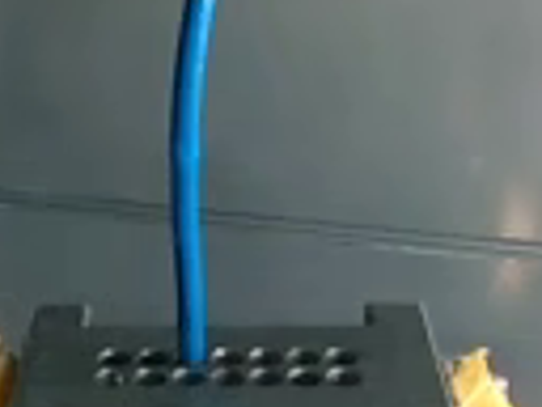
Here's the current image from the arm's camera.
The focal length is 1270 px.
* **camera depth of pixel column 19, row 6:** 264 mm.
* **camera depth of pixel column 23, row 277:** 270 mm.
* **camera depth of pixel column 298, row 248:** 259 mm.
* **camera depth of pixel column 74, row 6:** 262 mm.
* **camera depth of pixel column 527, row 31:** 247 mm.
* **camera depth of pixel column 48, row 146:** 266 mm.
